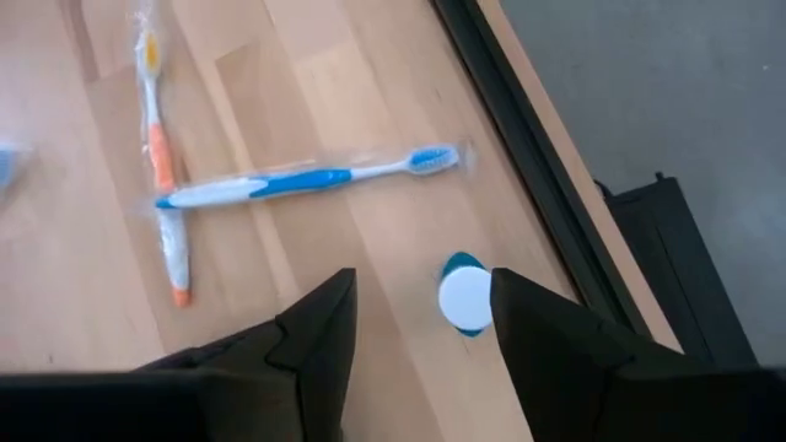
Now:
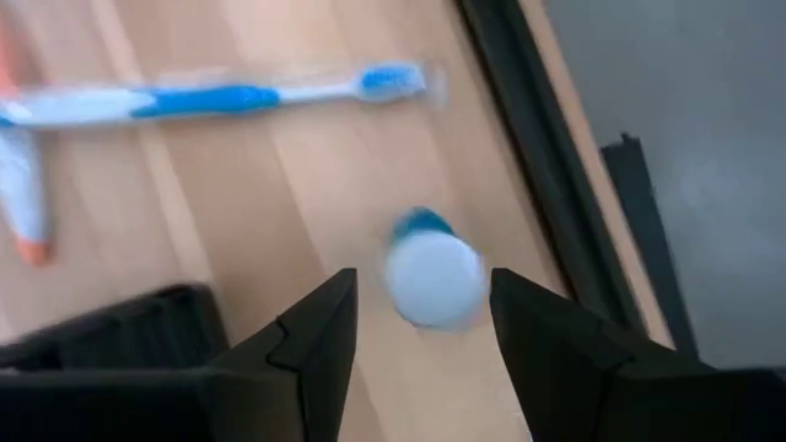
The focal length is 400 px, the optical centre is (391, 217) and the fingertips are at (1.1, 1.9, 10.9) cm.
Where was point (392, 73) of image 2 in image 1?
[433, 151]
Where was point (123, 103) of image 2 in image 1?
[243, 187]
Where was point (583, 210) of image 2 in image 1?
[588, 242]
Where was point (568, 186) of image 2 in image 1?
[575, 226]
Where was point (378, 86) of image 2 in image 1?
[424, 162]
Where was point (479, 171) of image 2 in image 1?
[507, 222]
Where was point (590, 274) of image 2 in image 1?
[600, 293]
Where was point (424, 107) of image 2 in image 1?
[460, 176]
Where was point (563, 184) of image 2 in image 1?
[572, 227]
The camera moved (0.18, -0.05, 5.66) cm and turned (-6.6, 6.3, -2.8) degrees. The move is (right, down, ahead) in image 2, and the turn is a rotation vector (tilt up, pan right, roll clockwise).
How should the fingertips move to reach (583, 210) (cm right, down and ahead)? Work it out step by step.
Match in image 1: (588, 242)
Lens distortion: small
Corrected for the turn = (588, 242) rotated by (6.6, -6.3, 2.8) degrees = (535, 204)
Shift in x = 535 − 583 = -48 px
Pixels from centre = 535 − 391 = 144 px
Depth = (focal length × move right − pixels from centre × move ahead) ÷ shift = (400 × 0.18 − 144 × 5.66) ÷ (-48) = (72 − 815.04) ÷ (-48) = -743.04 ÷ (-48) = 15.5 cm
Right of the camera = (x − centre x) × depth ÷ focal length = (583 − 391) × 15.5 ÷ 400 = 7.4 cm
Down from the camera = (y − centre y) × depth ÷ focal length = (210 − 217) × 15.5 ÷ 400 = -0.3 cm
From the fingertips = (right, down, depth) − fingertips = (7.4, -0.3, 15.5) − (1.1, 1.9, 10.9) = (6.3, -2.2, 4.6) cm
Between the fingers? no
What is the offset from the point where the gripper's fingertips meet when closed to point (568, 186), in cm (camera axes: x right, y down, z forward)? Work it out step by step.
Match in image 1: (575, 226)
Lens distortion: small
Corrected for the turn = (575, 226) rotated by (6.6, -6.3, 2.8) degrees = (525, 188)
Shift in x = 525 − 568 = -43 px
Pixels from centre = 525 − 391 = 134 px
Depth = (focal length × move right − pixels from centre × move ahead) ÷ shift = (400 × 0.18 − 134 × 5.66) ÷ (-43) = (72 − 758.44) ÷ (-43) = -686.44 ÷ (-43) = 16.0 cm
Right of the camera = (x − centre x) × depth ÷ focal length = (568 − 391) × 16.0 ÷ 400 = 7.1 cm
Down from the camera = (y − centre y) × depth ÷ focal length = (186 − 217) × 16.0 ÷ 400 = -1.2 cm
From the fingertips = (right, down, depth) − fingertips = (7.1, -1.2, 16.0) − (1.1, 1.9, 10.9) = (6.0, -3.1, 5.1) cm
Between the fingers? no
